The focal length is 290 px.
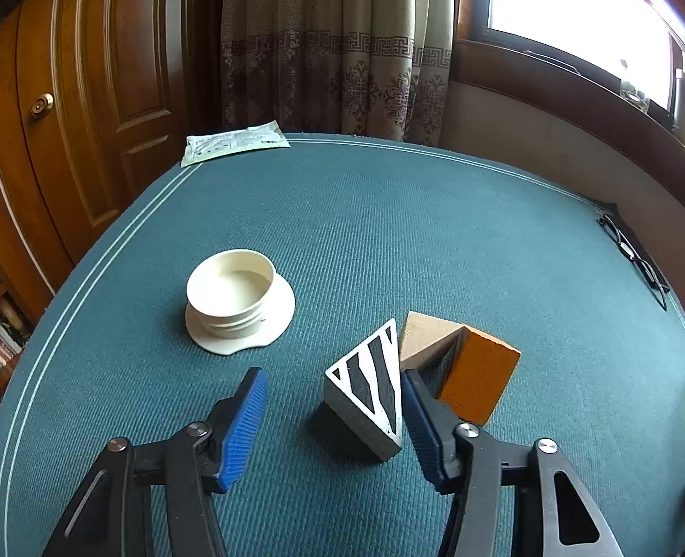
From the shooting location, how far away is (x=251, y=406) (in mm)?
91

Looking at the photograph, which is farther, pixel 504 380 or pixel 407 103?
pixel 407 103

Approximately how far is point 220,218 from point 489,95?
60.0cm

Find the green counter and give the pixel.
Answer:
(377, 225)

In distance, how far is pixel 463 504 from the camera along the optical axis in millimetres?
44

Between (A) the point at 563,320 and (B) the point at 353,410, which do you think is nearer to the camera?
(B) the point at 353,410

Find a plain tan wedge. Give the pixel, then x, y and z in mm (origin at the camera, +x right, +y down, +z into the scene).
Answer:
(423,338), at (34, 25, 115)

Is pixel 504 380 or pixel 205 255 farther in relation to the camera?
pixel 205 255

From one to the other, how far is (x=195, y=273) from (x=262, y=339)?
0.172 feet

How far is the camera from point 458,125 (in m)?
0.560

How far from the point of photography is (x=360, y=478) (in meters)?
0.097

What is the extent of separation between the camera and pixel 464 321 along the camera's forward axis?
0.525 ft

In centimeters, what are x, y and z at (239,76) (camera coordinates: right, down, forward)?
(-26.4, -54.6, 58.9)

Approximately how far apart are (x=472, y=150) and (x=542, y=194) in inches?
11.74

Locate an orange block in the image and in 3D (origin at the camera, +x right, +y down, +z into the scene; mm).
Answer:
(480, 379), at (65, 45, 116)

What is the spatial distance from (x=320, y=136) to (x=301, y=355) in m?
0.345

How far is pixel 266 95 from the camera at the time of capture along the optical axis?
612mm

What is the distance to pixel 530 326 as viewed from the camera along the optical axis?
0.160m

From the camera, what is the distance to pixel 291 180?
0.891 ft

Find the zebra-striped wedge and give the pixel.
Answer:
(370,390)

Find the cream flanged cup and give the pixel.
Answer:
(232,298)

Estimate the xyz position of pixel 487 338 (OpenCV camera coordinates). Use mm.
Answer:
(67, 26, 117)
